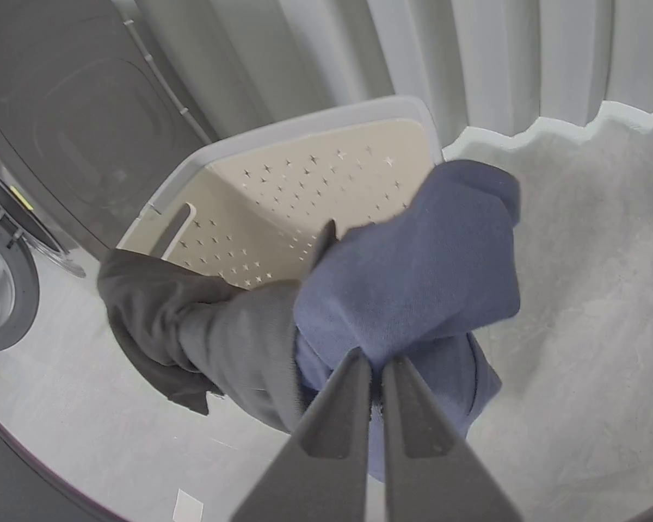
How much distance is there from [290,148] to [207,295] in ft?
0.699

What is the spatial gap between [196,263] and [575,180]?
2.541 feet

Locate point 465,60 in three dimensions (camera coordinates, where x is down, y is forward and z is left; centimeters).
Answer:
(-46.8, 50.4, -32.3)

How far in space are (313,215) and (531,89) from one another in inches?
24.33

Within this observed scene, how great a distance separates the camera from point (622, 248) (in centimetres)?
35.1

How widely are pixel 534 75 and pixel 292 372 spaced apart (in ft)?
2.540

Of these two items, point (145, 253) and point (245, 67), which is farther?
point (245, 67)

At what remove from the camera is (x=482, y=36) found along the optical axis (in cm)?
42.6

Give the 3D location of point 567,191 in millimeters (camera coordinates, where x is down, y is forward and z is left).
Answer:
(-128, 462, -517)

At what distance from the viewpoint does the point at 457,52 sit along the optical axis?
0.494m

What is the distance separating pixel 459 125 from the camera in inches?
25.24

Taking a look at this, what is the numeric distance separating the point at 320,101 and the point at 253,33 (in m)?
0.256

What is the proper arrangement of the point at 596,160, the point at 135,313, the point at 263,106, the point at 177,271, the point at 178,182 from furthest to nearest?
the point at 263,106, the point at 596,160, the point at 178,182, the point at 177,271, the point at 135,313

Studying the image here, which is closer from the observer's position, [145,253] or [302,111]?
[145,253]

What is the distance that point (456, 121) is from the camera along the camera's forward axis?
62.7cm

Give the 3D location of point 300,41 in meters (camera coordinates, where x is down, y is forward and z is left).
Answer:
(-0.535, 0.568, 0.083)

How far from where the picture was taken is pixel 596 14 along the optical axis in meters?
0.267

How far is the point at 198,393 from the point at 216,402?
29.5 centimetres

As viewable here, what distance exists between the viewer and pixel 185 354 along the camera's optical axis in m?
0.248

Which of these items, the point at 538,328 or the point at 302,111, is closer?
the point at 538,328

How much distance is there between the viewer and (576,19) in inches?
12.06

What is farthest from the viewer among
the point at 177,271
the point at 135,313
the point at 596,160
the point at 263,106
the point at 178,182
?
the point at 263,106

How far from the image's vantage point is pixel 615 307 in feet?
1.052
